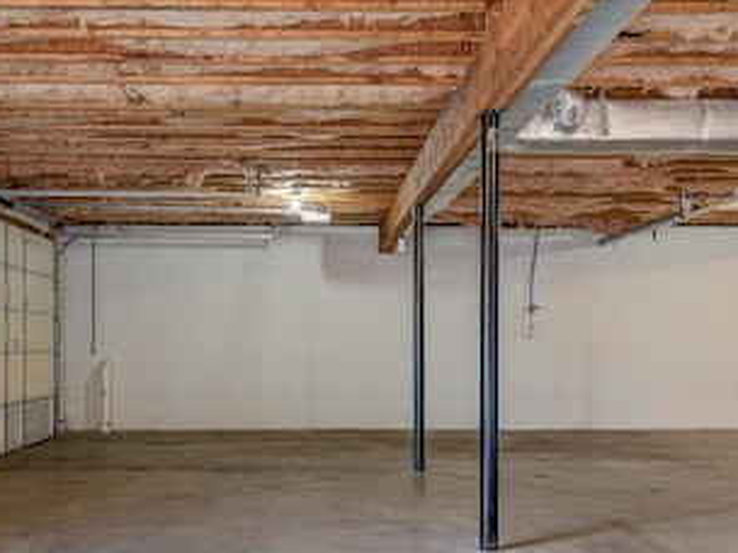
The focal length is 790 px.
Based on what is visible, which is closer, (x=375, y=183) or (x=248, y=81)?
(x=248, y=81)

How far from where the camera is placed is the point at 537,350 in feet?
33.3

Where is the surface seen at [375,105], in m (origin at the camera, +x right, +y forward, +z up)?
(0.03, 5.11, 1.06)

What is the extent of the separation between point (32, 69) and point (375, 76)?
193cm

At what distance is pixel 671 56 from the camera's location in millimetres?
4457

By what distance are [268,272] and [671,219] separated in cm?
472

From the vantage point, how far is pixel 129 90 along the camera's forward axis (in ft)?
15.6

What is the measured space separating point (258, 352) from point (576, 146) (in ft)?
18.6

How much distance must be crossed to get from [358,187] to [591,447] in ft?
12.0

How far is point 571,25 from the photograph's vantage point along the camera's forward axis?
3031 millimetres

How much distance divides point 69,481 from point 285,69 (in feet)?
12.2

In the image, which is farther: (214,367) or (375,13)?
(214,367)

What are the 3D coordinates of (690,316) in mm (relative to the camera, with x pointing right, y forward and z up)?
(4077, 10298, -544)

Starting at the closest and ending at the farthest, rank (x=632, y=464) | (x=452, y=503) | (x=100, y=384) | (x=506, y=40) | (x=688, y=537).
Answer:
(x=506, y=40), (x=688, y=537), (x=452, y=503), (x=632, y=464), (x=100, y=384)

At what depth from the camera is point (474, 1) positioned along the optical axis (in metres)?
3.75

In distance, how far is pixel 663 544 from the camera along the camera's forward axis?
4.25 m

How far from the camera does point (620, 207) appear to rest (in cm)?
889

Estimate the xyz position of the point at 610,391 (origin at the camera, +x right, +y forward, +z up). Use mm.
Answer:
(3054, 10112, -1491)

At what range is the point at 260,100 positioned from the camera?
495 cm

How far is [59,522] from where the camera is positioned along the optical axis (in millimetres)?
4581

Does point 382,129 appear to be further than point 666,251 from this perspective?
No

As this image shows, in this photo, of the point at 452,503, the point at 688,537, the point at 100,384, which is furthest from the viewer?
the point at 100,384

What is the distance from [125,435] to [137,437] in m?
0.29
